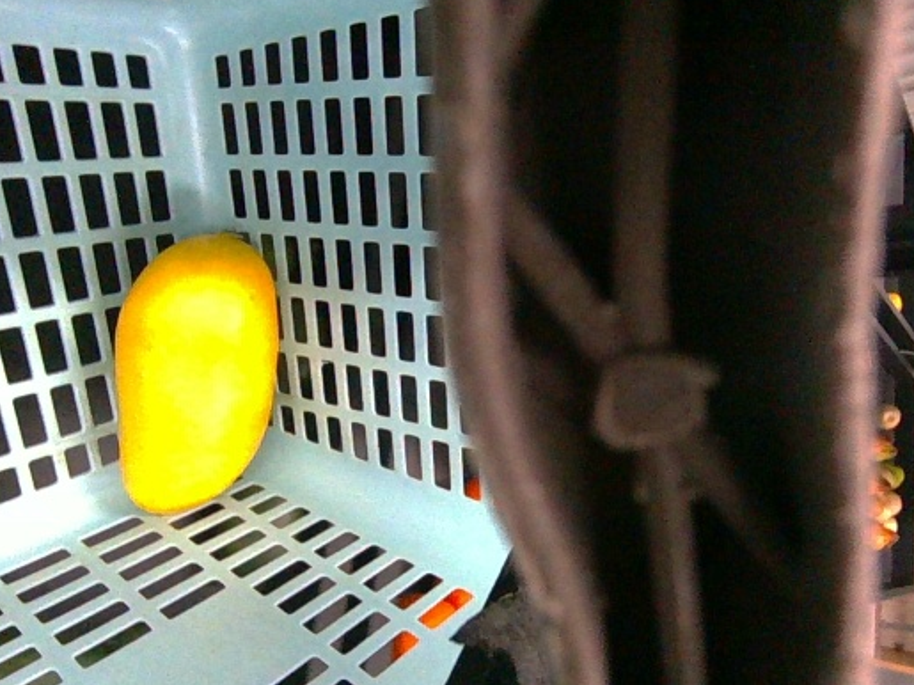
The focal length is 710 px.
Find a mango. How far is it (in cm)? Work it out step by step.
Location: (197, 373)
Endpoints: (196, 236), (196, 506)
Apparent span = 506 − 236 = 270 px
True span ≈ 11.7 cm
Depth = focal length × true span / apparent span = 710 × 11.7 / 270 = 30.8 cm
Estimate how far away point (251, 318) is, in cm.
29.1
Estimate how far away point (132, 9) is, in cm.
25.8
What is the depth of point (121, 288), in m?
0.297
